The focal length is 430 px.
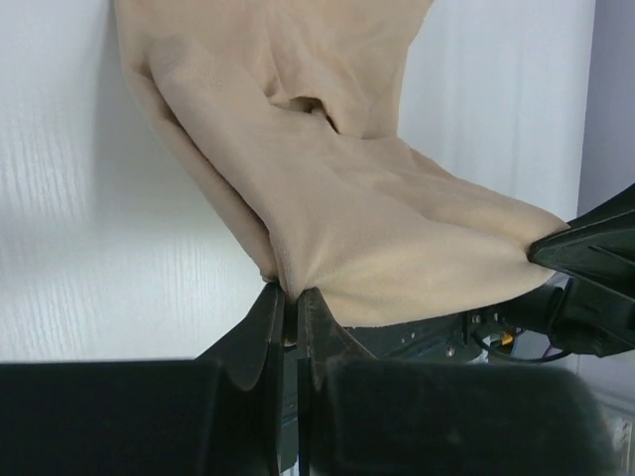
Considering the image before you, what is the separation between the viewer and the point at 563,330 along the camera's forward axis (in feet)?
1.607

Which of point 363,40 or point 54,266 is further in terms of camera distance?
point 363,40

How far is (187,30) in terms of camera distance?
0.816 feet

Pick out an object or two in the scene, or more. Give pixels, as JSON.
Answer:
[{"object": "beige t-shirt", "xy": [351, 228]}]

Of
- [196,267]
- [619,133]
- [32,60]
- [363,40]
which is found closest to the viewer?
[32,60]

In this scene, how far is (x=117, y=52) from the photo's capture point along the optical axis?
0.230 metres

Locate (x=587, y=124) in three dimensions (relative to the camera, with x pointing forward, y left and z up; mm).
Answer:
(738, -453, 191)

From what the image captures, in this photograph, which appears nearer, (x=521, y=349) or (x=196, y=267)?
(x=196, y=267)

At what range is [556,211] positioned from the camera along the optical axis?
669 millimetres

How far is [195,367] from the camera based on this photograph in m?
0.034

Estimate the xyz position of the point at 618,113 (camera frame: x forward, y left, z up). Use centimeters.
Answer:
(71.1, -48.6, 20.1)

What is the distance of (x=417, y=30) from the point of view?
1.230 feet

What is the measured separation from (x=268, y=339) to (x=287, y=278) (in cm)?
4.2

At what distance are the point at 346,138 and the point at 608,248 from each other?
188 mm

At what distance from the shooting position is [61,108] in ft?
0.708

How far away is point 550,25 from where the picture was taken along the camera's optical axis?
574 mm

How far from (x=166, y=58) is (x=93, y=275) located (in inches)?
4.98

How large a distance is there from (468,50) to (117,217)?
396mm
